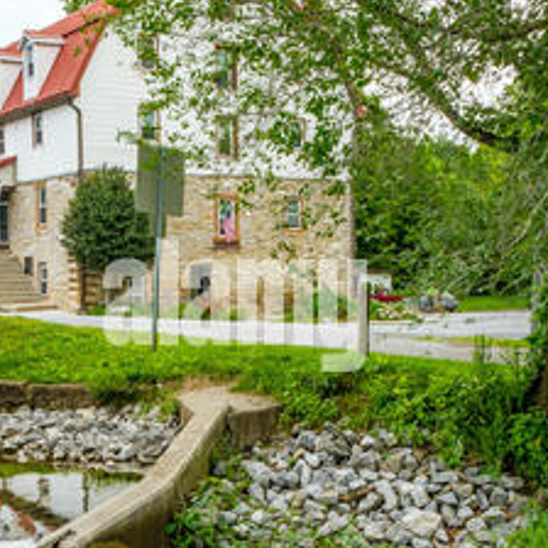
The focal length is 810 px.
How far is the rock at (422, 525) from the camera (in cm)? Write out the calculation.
Edges: (402, 523), (443, 527)
Real size ≈ 32.2 cm
Size in pixels = √((443 − 402)² + (527 − 523)²) = 41 px
Depth = focal length × real size / size in pixels = 810 × 32.2 / 41 = 636.1 cm
